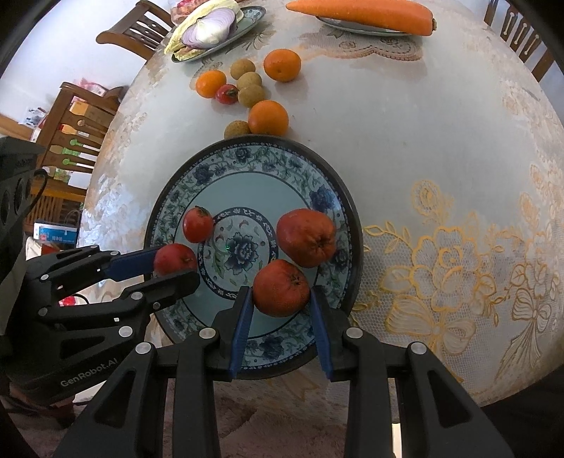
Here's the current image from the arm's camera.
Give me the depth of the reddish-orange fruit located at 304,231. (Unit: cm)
11.0 centimeters.
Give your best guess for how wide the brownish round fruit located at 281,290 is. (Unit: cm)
About 3.1 centimeters across.
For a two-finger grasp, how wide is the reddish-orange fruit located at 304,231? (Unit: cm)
Around 3.1 centimeters, I'd say.
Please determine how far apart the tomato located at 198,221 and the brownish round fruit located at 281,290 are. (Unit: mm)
My estimate is 80 millimeters.
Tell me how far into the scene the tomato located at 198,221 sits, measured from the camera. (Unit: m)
The depth is 0.146 meters.
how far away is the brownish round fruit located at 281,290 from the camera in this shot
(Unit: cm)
The brownish round fruit located at 281,290 sits about 10.8 centimeters away.
